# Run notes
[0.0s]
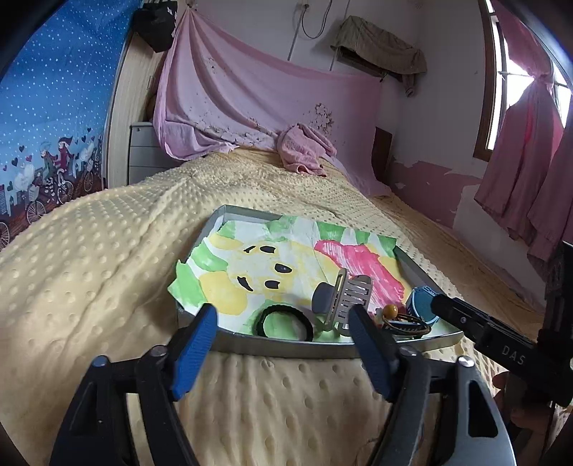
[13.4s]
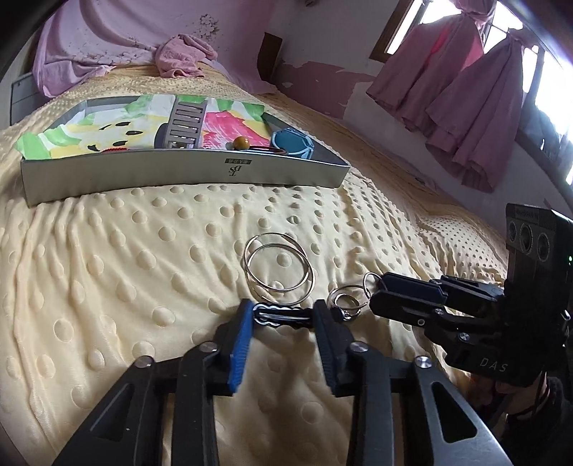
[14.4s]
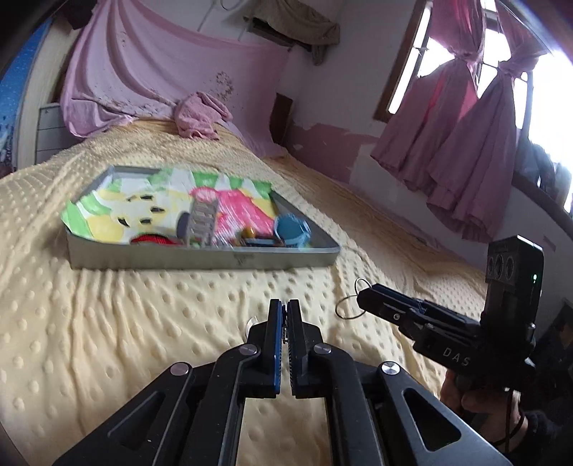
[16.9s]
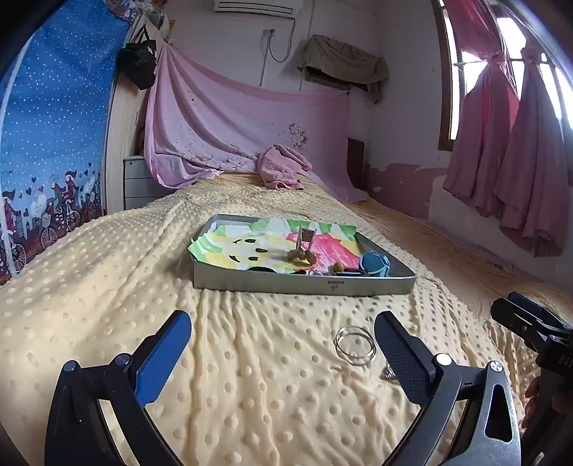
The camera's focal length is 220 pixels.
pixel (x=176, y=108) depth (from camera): 122.5 centimetres
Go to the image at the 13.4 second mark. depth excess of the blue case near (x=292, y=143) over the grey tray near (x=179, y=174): 10.8 centimetres
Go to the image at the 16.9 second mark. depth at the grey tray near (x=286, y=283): 26.7 centimetres
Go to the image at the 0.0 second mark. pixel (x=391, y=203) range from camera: 126.3 centimetres
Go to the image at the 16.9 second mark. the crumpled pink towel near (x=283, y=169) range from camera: 127.1 centimetres
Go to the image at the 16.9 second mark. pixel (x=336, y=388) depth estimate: 16.1 centimetres
